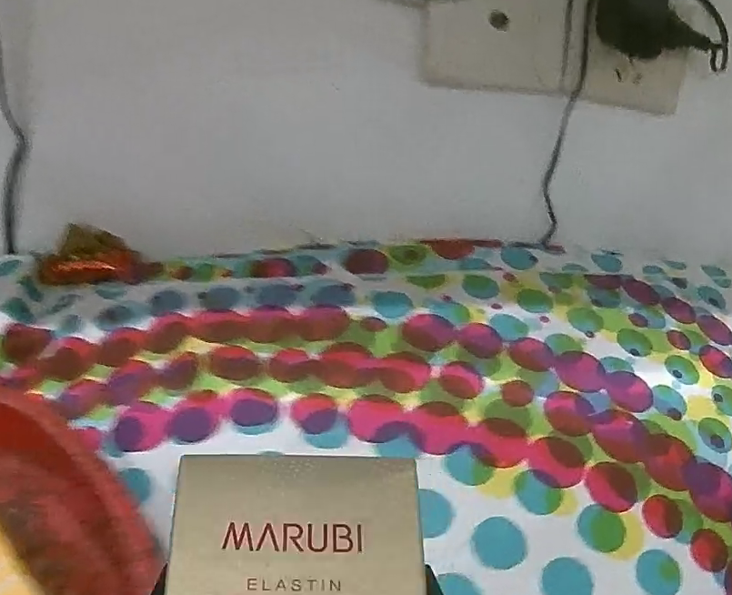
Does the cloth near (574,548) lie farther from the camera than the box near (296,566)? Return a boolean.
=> true
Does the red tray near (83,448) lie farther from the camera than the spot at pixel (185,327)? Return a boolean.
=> false
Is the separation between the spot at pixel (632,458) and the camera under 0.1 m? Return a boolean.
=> false
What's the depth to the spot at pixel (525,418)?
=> I'd say 266 mm.
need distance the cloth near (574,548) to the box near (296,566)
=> Around 172 mm.
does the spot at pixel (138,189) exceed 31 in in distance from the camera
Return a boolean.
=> false
